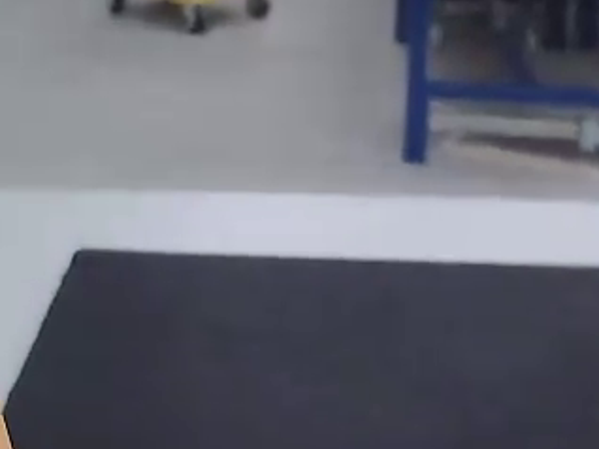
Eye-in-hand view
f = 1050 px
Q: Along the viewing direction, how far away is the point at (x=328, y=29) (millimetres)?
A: 5067 millimetres.
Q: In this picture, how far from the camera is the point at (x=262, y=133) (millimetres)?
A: 3772 millimetres.
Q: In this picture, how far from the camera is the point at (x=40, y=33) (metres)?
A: 4.999 metres.
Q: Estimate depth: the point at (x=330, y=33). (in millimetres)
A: 5025 millimetres.
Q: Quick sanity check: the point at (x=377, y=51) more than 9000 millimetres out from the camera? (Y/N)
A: N.
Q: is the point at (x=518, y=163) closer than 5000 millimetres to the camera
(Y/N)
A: Y.
